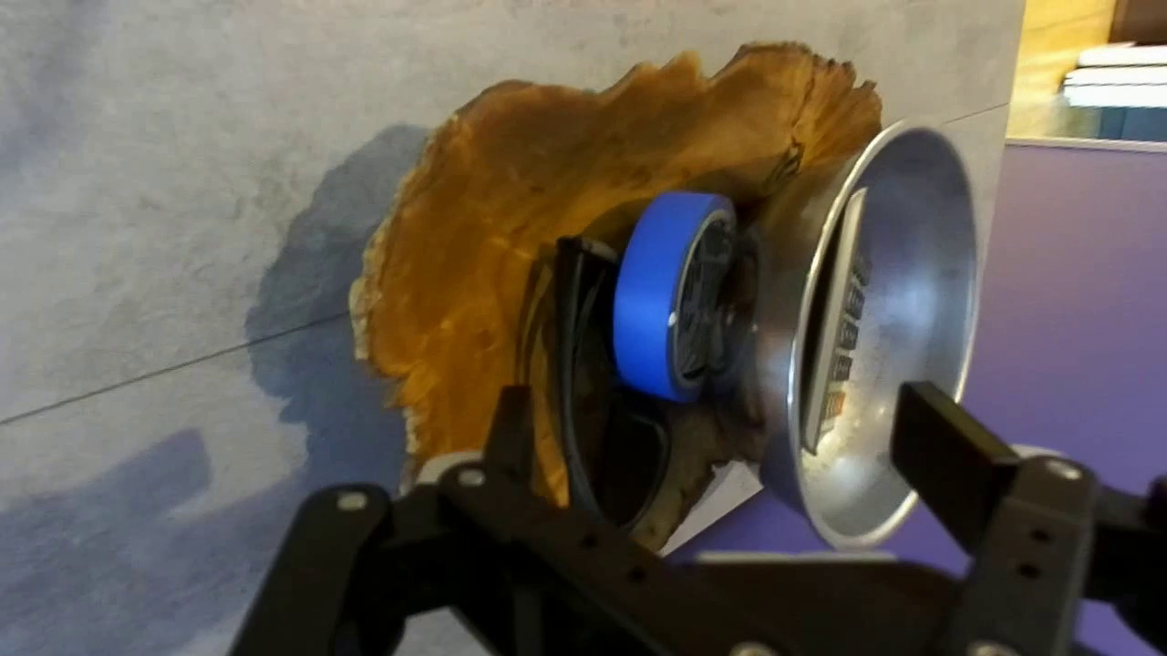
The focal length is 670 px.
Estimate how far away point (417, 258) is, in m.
0.22
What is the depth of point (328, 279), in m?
0.25
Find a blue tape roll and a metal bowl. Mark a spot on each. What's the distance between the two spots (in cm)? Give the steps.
Blue tape roll: pixel (678, 215), depth ≈ 28.2 cm
Metal bowl: pixel (828, 470), depth ≈ 35.9 cm
Offset in the image plane ≈ 15.3 cm
Depth offset = 35.9 - 28.2 = 7.7 cm
Total distance = √(offset in the image plane² + depth offset²) = √(15.3² + 7.7²) = 17.1 cm
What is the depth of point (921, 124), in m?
0.28
